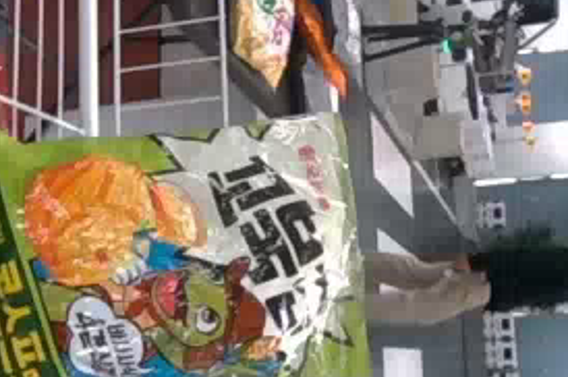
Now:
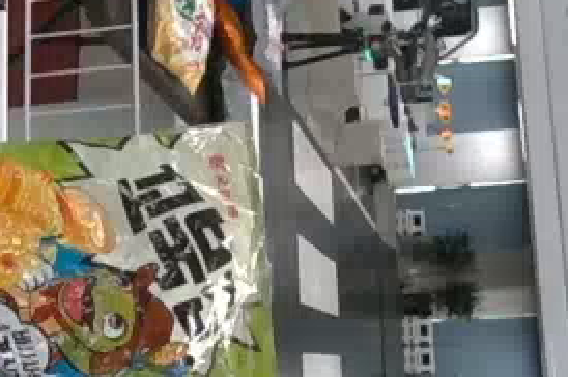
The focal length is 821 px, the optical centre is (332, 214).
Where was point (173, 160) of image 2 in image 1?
[262, 152]
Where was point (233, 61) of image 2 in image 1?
[313, 54]
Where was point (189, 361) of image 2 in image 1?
[281, 356]
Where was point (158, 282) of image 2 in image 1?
[250, 276]
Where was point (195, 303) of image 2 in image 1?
[287, 297]
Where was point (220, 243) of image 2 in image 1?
[312, 236]
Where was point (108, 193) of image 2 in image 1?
[199, 187]
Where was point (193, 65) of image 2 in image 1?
[275, 59]
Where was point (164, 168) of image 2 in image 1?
[254, 160]
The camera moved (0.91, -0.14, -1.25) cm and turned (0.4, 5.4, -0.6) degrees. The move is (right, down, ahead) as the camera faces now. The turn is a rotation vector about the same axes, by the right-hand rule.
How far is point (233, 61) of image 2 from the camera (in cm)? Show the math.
Match in image 1: (313, 54)
Lens distortion: small
With the camera's turn undone = (313, 54) rotated by (-0.4, -5.4, 0.6) degrees = (237, 58)
Shift in x = 237 - 233 = 4 px, too small to triangulate
Depth by eye: about 165.2 cm
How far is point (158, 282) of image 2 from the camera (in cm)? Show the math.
Match in image 1: (250, 276)
Lens distortion: small
With the camera's turn undone = (250, 276) rotated by (-0.4, -5.4, 0.6) degrees = (170, 281)
Shift in x = 170 - 158 = 12 px
Pixels from centre = 170 - 332 = -162 px
Depth = (focal length * move right - pixels from centre * move ahead) / shift = (821 * 0.91 - (-162) * (-1.25)) / 12 = (747.11 - 202.5) / 12 = 544.61 / 12 = 45.4 cm
